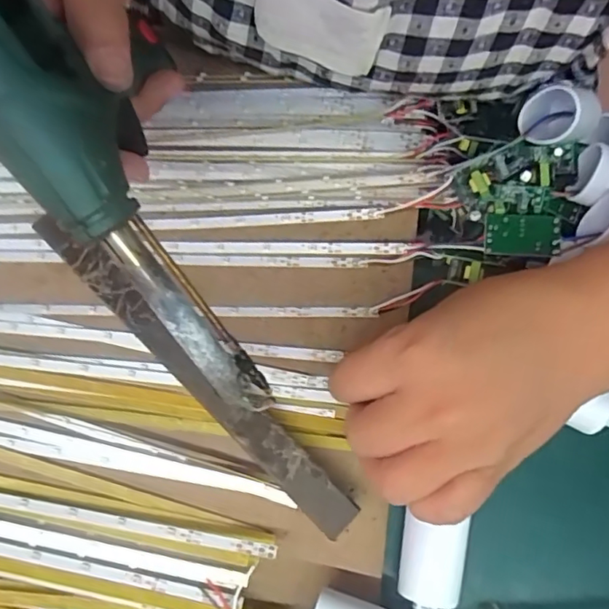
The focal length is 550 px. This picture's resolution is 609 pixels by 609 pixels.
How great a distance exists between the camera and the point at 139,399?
284 millimetres

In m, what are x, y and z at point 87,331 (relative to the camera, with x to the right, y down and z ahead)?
(-0.116, 0.015, 0.292)

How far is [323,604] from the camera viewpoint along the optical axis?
248 mm

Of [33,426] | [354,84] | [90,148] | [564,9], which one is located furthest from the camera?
[33,426]

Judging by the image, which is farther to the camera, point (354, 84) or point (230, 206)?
point (230, 206)

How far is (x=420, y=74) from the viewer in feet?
0.799

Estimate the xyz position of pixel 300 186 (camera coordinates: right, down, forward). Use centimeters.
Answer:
(-0.2, -6.3, 29.0)

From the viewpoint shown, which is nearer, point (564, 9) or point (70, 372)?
point (564, 9)

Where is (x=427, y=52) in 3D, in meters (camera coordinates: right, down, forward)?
(0.053, -0.108, 0.233)

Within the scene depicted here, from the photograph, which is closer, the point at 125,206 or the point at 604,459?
the point at 125,206

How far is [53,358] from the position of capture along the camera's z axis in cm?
28.8

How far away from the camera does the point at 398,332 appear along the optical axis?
224 millimetres

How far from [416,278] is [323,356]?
0.067 meters

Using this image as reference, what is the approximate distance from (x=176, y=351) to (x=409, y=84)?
169 mm

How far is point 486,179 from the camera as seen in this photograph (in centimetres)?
27.1

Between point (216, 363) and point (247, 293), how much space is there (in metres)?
0.082

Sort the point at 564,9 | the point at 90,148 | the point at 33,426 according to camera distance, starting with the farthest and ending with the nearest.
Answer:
the point at 33,426, the point at 564,9, the point at 90,148

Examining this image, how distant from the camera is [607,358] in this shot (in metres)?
0.215

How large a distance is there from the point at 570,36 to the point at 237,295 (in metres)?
0.193

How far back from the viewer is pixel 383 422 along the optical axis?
8.85 inches

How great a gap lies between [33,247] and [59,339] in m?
0.053

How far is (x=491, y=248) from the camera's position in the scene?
27.2 cm

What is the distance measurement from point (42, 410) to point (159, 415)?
0.061 metres
